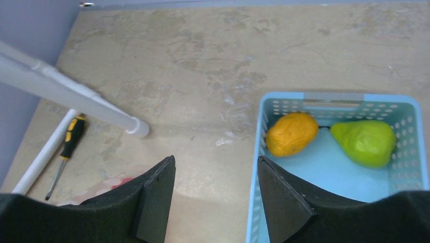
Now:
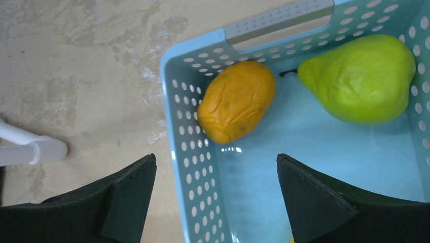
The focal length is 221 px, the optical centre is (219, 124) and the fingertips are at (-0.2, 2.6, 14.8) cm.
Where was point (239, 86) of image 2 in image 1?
[299, 125]
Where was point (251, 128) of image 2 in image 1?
[297, 151]
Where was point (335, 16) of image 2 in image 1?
[361, 106]
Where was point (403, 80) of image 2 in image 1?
[389, 146]
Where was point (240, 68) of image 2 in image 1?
[301, 115]
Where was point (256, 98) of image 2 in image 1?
[307, 135]
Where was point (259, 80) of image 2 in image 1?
[311, 126]
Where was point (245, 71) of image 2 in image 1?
[304, 118]
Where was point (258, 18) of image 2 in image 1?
[325, 94]
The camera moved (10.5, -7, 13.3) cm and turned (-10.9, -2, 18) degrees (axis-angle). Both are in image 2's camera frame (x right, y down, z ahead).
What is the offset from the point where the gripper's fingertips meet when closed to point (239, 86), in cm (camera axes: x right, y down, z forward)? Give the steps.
Match in image 1: (299, 125)
Lens distortion: small
Corrected for the turn = (299, 125) rotated by (10.9, 2, -18) degrees = (300, 56)
Parallax in x = 300 - 239 = 61 px
Pixels from centre = 300 - 219 = 81 px
Depth = (focal length × move right - pixels from centre × move ahead) / parallax = (221 × 10.5 - 81 × 13.3) / 61 = (2320.5 - 1077.3) / 61 = 1243.2 / 61 = 20.4 cm
Right of the camera = (x - centre x) × depth / focal length = (239 - 219) × 20.4 / 221 = 1.8 cm
Down from the camera = (y - centre y) × depth / focal length = (86 - 124) × 20.4 / 221 = -3.5 cm
From the fingertips = (right, down, depth) - fingertips = (1.8, -3.5, 20.4) - (-0.2, 2.6, 14.8) = (2.0, -6.1, 5.6) cm
Between the fingers? no
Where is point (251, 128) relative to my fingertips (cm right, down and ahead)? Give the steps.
Match in image 1: (297, 151)
Lens distortion: small
Corrected for the turn = (297, 151) rotated by (10.9, 2, -18) degrees = (304, 82)
Parallax in x = 304 - 251 = 53 px
Pixels from centre = 304 - 219 = 85 px
Depth = (focal length × move right - pixels from centre × move ahead) / parallax = (221 × 10.5 - 85 × 13.3) / 53 = (2320.5 - 1130.5) / 53 = 1190 / 53 = 22.5 cm
Right of the camera = (x - centre x) × depth / focal length = (251 - 219) × 22.5 / 221 = 3.3 cm
Down from the camera = (y - centre y) × depth / focal length = (128 - 124) × 22.5 / 221 = 0.4 cm
From the fingertips = (right, down, depth) - fingertips = (3.3, 0.4, 22.5) - (-0.2, 2.6, 14.8) = (3.5, -2.2, 7.7) cm
Between the fingers? no
